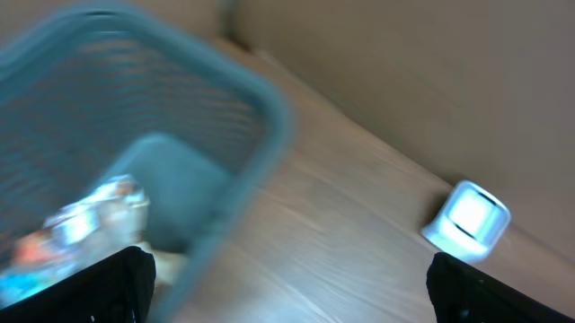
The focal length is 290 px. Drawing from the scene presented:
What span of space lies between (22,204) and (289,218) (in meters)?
0.406

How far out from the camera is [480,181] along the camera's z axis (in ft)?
1.984

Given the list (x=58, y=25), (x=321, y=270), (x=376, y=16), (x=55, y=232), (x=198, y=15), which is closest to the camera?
(x=58, y=25)

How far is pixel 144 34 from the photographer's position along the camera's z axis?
352 millimetres

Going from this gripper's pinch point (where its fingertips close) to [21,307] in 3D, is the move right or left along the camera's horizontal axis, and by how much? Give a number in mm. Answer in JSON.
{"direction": "left", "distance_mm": 53}

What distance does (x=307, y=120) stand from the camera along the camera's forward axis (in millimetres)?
663

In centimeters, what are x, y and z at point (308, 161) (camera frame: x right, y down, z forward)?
(4.2, -0.3, 62.1)

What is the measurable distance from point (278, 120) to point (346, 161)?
351 mm

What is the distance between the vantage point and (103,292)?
74 millimetres

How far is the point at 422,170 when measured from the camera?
2.159 ft

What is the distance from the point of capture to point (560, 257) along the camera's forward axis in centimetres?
62.1

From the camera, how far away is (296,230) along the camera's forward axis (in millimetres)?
557

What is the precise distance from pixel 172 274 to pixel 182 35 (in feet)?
1.076

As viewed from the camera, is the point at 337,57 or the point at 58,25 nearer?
the point at 58,25

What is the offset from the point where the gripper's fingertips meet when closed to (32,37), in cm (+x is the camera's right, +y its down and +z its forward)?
(-27.5, -16.9, 21.6)

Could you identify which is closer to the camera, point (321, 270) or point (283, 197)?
point (321, 270)

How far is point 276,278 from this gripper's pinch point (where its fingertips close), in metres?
0.455

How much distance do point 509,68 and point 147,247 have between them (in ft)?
2.032

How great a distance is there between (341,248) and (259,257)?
6.20 inches

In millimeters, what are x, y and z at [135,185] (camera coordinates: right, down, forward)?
(-269, 40, 508)

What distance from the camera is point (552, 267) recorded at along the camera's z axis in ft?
2.006

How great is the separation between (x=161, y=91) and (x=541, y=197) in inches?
27.53

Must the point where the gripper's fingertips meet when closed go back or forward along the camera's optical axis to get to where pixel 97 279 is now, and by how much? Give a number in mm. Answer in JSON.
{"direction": "back", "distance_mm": 23}

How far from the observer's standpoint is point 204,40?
71.0cm

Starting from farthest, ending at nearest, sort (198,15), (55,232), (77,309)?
(198,15) → (55,232) → (77,309)

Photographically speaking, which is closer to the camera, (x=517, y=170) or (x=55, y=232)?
(x=55, y=232)

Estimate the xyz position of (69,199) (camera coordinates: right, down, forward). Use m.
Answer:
(-0.354, 0.060, 0.466)
